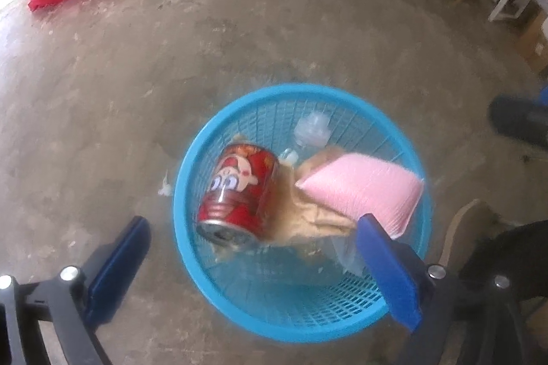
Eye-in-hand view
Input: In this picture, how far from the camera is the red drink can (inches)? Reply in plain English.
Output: Looking through the camera, the red drink can is about 8.1 inches away.
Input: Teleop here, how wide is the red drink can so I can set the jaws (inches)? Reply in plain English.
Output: Edge to edge, the red drink can spans 2.1 inches.
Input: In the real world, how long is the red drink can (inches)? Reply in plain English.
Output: Lengthwise, the red drink can comes in at around 3.8 inches.
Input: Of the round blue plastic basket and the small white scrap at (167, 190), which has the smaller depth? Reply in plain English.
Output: Between the round blue plastic basket and the small white scrap at (167, 190), the one that comes first in depth is the round blue plastic basket.
